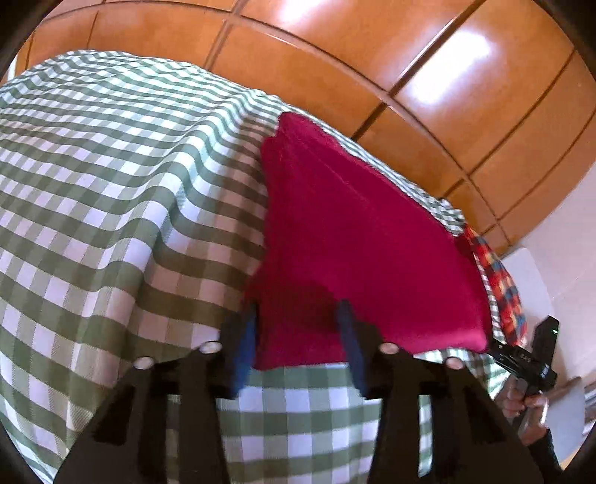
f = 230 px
Q1. In this photo, does the green-and-white checked bedcover at <104, 194> lie less than 60 mm from the point the shot was taken from? Return JSON.
A1. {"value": false}

Q2. In this photo, does the surface at <240, 381> lie less than 30 mm from the point the shot was taken from? Return JSON.
A2. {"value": false}

Q3. In this photo, does the surface at <414, 190> lie less than 370 mm from the point the shot was taken from? Return JSON.
A3. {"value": false}

Q4. In this photo, does the wooden panelled headboard at <335, 56> lie less than 150 mm from the point the shot was taken from? Return JSON.
A4. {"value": false}

Q5. In this photo, does the surface at <164, 328> lie less than 230 mm from the point the shot was taken from? Return JSON.
A5. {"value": true}

